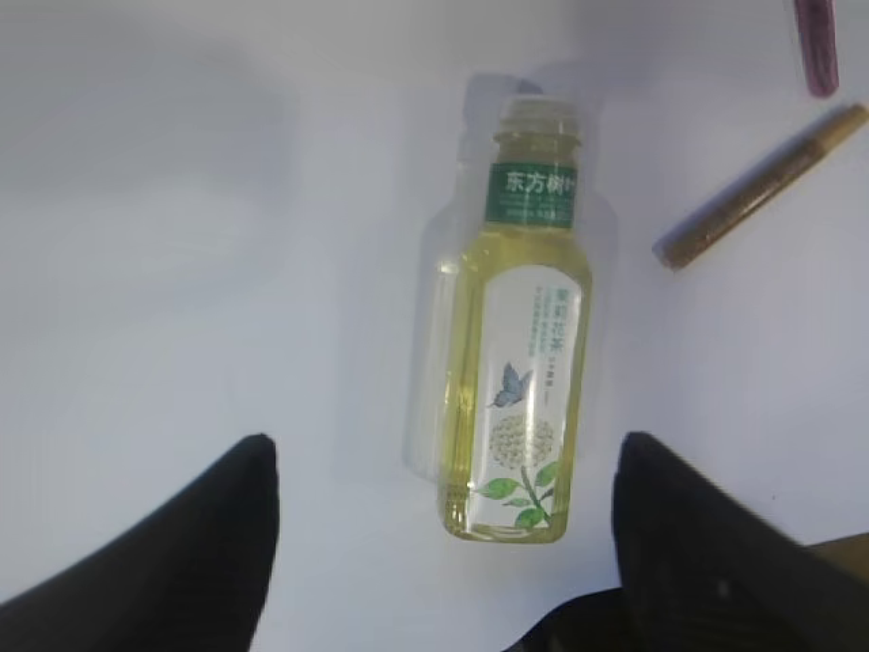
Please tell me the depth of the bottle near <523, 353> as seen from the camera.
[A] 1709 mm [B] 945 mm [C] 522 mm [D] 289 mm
[D]
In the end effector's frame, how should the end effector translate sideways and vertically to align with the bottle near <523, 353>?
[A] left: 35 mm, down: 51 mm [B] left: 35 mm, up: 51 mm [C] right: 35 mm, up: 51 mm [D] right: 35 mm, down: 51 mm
[D]
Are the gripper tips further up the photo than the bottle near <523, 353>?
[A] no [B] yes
[A]
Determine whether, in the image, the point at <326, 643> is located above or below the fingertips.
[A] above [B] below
[B]
